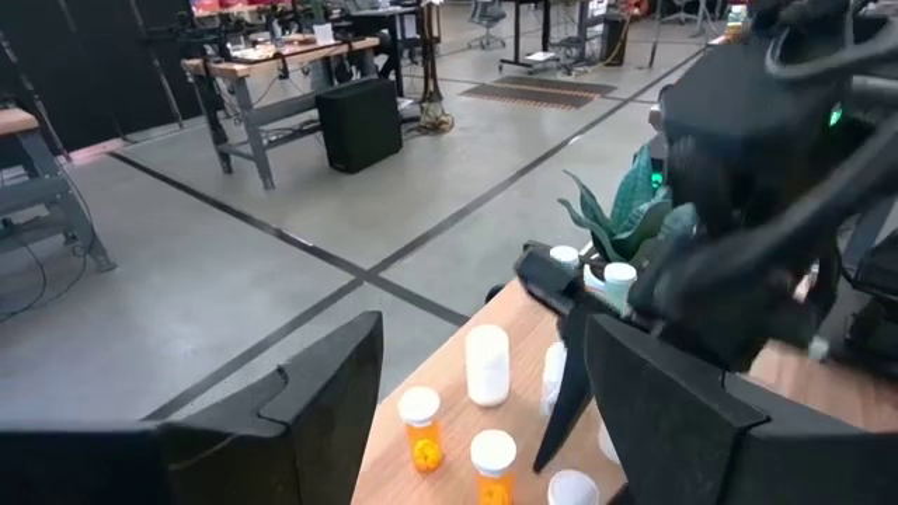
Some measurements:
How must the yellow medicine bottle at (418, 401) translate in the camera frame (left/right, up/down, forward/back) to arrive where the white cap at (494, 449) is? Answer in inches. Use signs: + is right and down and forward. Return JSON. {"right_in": 1.8, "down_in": 0.7, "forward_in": -1.3}
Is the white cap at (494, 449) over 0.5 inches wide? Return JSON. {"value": true}
